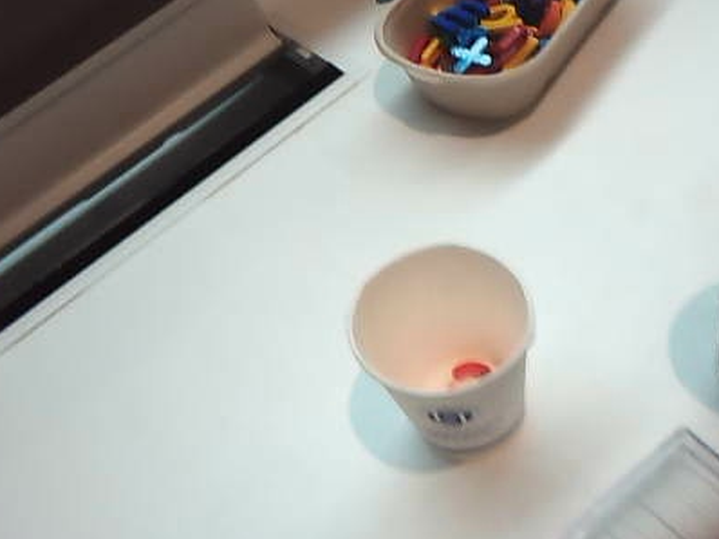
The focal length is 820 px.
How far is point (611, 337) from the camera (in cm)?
39.6
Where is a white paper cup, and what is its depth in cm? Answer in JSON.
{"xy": [443, 340], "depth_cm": 37.3}
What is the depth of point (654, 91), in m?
0.48
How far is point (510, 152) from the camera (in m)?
0.48
